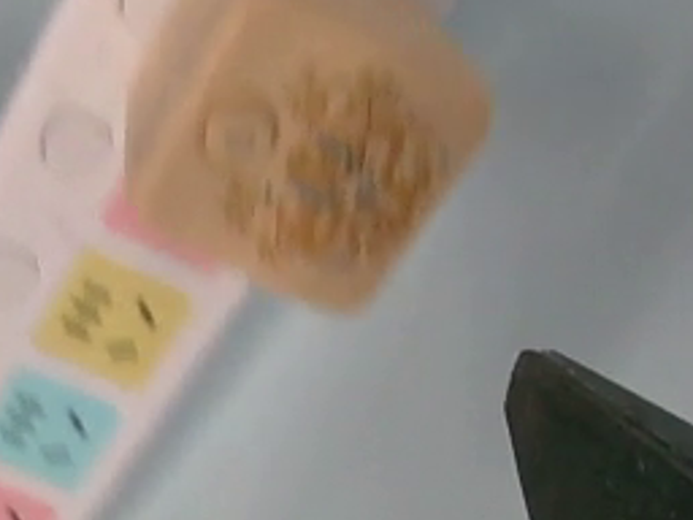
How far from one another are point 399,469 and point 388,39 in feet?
0.506

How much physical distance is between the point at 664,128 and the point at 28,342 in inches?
6.99

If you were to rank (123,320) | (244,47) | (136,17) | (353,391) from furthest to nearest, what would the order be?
(353,391) > (123,320) > (136,17) > (244,47)

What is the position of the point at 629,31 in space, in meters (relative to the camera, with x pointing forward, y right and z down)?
(0.294, 0.074, -0.061)

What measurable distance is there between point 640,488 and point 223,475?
0.234m

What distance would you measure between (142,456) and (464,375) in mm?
107

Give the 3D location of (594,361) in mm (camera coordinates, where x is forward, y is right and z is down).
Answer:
(295, 66, 28)

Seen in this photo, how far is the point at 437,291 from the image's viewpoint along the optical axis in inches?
12.10

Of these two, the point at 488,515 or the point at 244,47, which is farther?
the point at 488,515

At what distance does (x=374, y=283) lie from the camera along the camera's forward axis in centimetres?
21.1

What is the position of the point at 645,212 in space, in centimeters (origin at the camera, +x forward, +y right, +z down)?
(29.2, 7.8, -1.2)

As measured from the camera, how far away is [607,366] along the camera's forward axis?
294 mm

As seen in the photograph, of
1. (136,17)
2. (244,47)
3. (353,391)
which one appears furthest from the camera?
(353,391)

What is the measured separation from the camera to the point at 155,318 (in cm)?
27.4

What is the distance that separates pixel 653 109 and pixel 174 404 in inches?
6.46

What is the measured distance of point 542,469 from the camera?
131 millimetres

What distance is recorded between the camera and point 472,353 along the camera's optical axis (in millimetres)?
305

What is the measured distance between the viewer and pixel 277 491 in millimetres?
321

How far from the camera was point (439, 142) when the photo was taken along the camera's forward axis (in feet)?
0.658

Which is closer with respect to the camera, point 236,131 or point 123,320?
point 236,131

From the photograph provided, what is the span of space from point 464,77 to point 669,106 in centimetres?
11.2

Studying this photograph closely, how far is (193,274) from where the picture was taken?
0.885 feet

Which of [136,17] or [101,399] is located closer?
[136,17]
